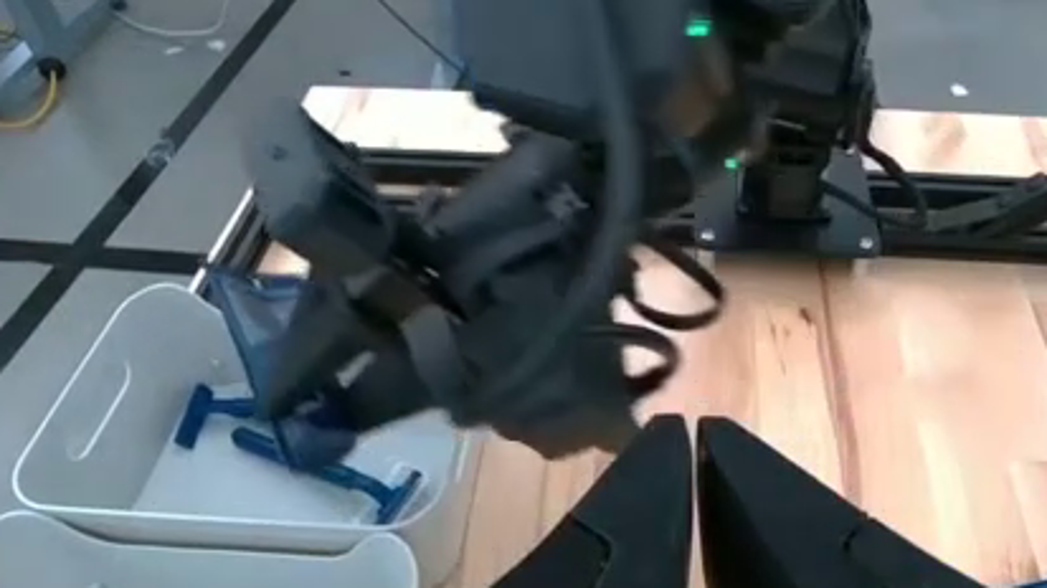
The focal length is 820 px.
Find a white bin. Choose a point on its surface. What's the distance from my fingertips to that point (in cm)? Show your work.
Where the fingertips would meet: pixel (696, 460), depth ~ 11.0 cm
White bin: pixel (143, 490), depth ~ 43.6 cm
Forward = object depth - fingertip depth = 43.6 - 11.0 = 32.6 cm
Right of the fingertips ~ -26.5 cm
Down from the fingertips ~ 7.4 cm
Total distance = sqrt(forward**2 + right**2 + down**2) = sqrt(32.6**2 + (-26.5)**2 + 7.4**2) = 42.7 cm
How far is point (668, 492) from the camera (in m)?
0.081
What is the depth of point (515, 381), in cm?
26.6
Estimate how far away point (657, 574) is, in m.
0.065
